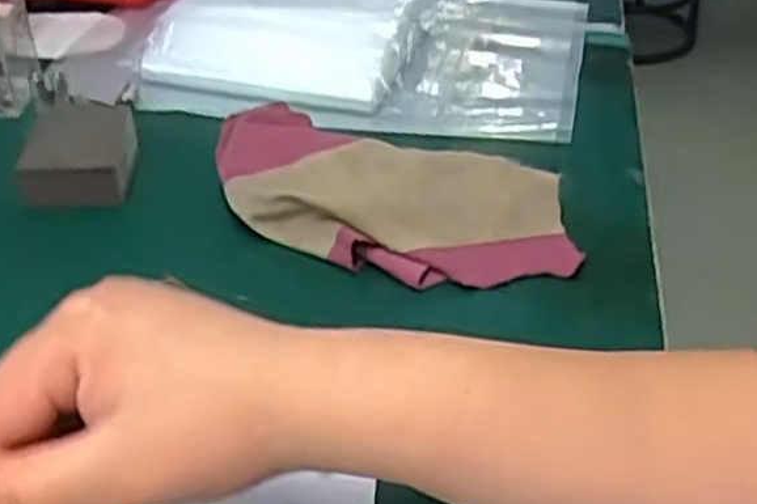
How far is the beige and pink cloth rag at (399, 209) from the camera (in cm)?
47.4
